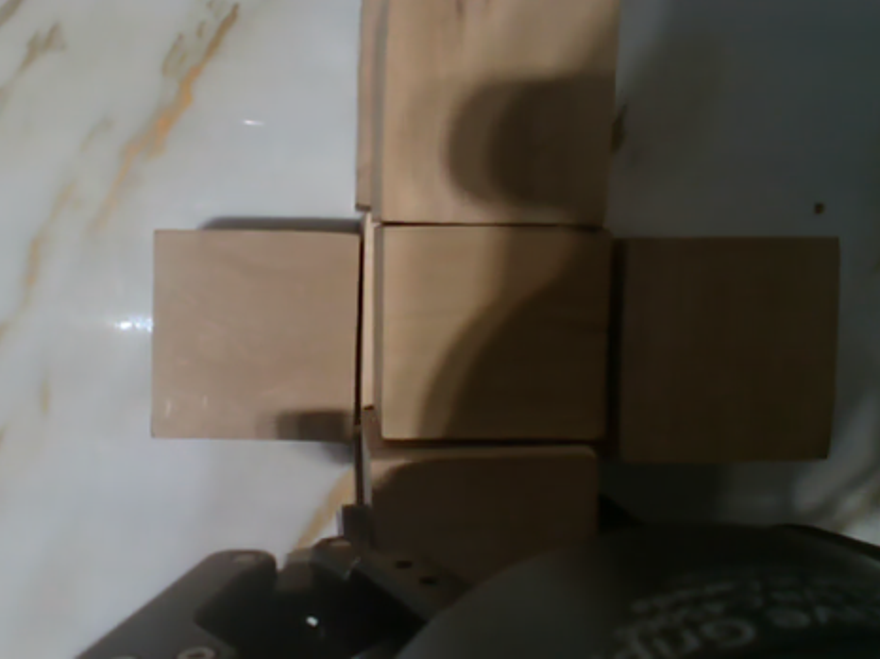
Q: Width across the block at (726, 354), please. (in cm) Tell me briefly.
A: 4.8 cm wide.
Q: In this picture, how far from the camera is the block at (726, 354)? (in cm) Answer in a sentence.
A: It's about 19.1 cm away.
